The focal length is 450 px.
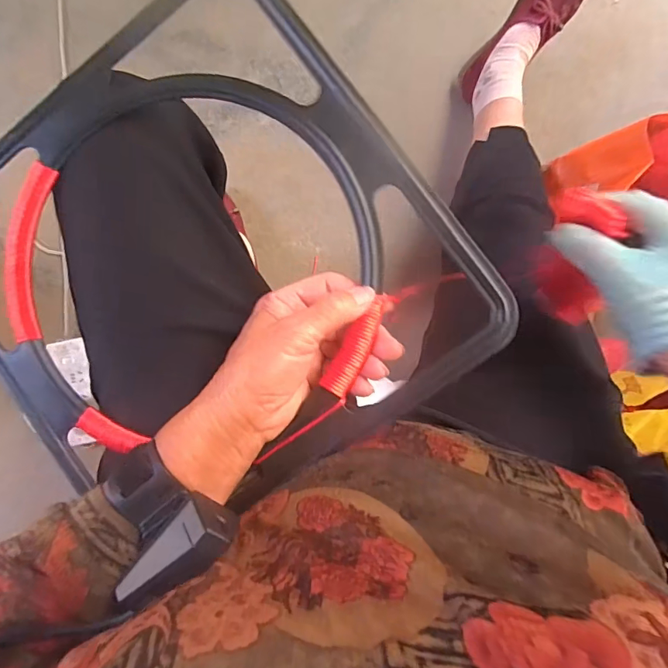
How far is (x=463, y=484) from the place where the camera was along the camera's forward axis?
24.4cm

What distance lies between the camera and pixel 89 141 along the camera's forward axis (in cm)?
31.1

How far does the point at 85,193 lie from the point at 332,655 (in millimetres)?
328

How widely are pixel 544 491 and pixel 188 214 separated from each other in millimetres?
312

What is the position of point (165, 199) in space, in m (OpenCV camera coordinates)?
(-0.131, -0.103, 0.340)

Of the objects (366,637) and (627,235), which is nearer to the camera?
(366,637)

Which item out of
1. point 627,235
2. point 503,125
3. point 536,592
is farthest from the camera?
point 503,125

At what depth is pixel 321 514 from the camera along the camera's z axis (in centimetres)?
23.9

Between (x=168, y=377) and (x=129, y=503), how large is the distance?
11.3cm

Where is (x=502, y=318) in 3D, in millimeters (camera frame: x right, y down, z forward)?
(105, -10, 296)

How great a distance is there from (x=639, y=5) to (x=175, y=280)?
1083mm

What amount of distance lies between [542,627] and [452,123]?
88.0 centimetres

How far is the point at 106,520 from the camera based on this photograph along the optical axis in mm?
257

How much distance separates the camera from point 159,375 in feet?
1.146

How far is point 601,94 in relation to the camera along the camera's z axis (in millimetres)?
921

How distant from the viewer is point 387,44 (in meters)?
0.886

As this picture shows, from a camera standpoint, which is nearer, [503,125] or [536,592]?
[536,592]

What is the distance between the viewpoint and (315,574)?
19.8cm

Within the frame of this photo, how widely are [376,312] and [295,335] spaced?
0.202ft

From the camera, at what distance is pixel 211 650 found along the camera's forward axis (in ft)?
0.556

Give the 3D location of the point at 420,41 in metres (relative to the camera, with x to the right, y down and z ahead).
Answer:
(0.159, -0.556, 0.880)

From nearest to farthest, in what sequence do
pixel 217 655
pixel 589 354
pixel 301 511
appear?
pixel 217 655, pixel 301 511, pixel 589 354

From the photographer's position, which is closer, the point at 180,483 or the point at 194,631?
the point at 194,631
